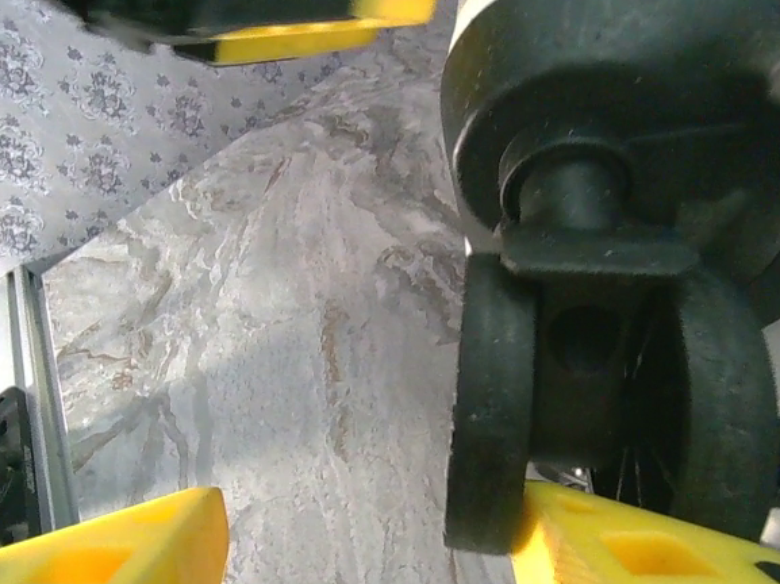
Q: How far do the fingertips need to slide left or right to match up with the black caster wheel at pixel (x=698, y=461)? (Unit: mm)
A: 45 mm to the right.
